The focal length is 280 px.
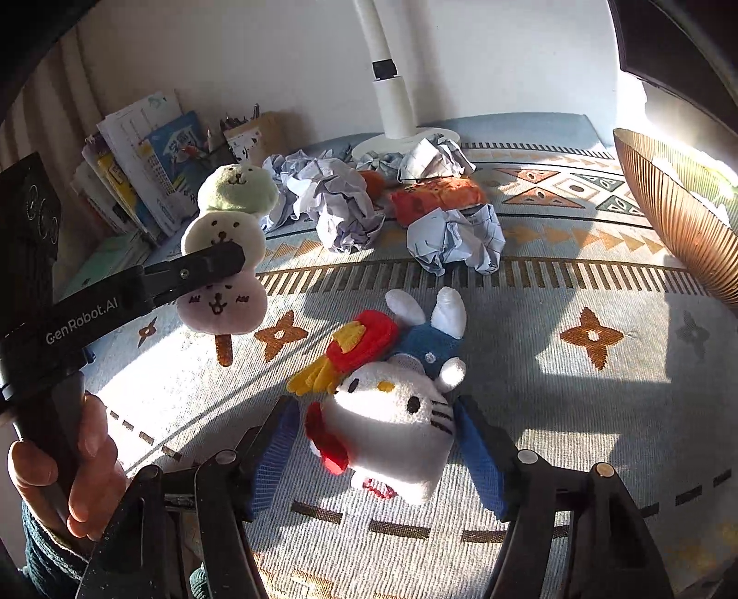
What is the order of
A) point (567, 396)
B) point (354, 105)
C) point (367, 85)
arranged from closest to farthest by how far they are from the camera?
point (567, 396) < point (367, 85) < point (354, 105)

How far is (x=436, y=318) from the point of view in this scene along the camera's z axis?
12.6 cm

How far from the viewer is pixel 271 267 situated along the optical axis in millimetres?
243

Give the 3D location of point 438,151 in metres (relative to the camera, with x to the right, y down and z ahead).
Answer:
(0.057, -0.151, 0.207)

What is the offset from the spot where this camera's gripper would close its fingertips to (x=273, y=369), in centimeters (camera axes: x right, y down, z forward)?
(-6.3, -1.0, 4.1)

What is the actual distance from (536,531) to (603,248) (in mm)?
216

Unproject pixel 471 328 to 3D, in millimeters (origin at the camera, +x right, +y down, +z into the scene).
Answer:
(56, 1, 153)

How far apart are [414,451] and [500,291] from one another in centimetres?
11.6

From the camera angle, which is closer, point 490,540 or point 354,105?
point 490,540

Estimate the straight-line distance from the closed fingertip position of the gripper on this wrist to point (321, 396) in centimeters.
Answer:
3.6

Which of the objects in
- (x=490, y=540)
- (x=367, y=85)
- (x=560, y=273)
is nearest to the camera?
(x=490, y=540)

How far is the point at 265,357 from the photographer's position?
0.179m

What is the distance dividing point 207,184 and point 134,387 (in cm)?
20.2

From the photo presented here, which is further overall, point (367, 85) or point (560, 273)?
point (367, 85)

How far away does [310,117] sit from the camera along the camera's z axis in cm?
40.8

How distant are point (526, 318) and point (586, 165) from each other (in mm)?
301

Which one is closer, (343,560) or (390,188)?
(343,560)

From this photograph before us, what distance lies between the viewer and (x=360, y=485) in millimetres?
106

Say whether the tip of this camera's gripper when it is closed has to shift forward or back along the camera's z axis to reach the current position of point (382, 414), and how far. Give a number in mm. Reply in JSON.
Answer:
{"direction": "back", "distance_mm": 32}

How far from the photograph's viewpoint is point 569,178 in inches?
9.12

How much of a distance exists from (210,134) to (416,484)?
1.948 ft

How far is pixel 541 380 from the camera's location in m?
0.124

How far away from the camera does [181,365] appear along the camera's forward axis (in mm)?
197

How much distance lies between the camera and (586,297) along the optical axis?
14.3 centimetres

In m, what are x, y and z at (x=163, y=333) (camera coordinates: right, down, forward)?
(-0.213, 0.007, 0.234)

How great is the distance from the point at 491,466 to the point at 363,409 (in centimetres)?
4.9

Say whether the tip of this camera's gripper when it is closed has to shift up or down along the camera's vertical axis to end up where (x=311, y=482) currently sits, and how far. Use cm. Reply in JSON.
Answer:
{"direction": "down", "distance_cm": 3.9}
